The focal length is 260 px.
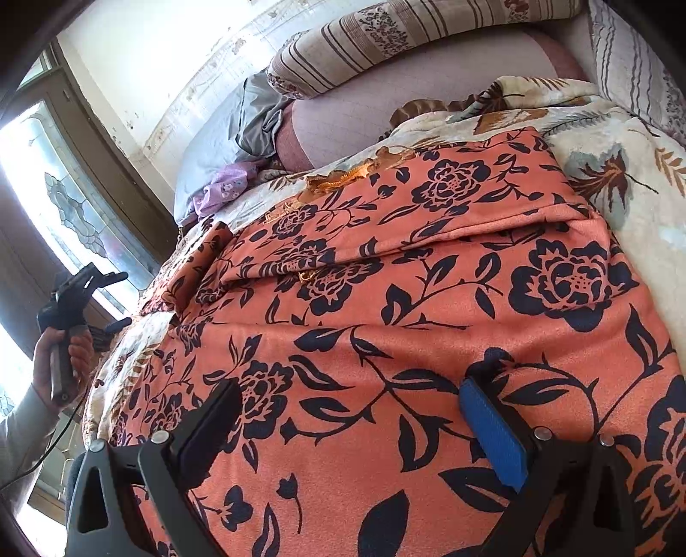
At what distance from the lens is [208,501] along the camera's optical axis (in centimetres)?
10.1

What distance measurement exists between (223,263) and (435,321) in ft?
1.01

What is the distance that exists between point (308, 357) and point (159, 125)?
4.379ft

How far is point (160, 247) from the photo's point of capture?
40.02 inches

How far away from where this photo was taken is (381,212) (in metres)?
0.22

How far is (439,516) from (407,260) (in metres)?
0.14

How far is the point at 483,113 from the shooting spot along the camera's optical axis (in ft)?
1.02

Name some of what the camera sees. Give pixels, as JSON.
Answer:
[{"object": "striped bolster", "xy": [386, 43]}, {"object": "leaf-patterned bed cover", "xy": [609, 171]}, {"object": "window", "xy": [55, 205]}]

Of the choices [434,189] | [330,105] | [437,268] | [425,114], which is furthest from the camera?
[330,105]

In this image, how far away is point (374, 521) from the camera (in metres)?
0.07

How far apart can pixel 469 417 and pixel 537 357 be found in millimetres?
39

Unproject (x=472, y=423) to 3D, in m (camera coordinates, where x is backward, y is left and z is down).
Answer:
(-0.083, -0.047, 0.046)

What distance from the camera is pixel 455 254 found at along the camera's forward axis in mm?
150

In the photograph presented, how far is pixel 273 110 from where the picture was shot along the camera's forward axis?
1.802 feet

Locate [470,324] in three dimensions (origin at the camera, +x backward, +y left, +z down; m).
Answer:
(-0.115, -0.058, 0.011)

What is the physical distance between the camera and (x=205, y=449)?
0.227 feet

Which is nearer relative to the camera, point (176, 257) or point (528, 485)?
point (528, 485)

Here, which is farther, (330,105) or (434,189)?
(330,105)
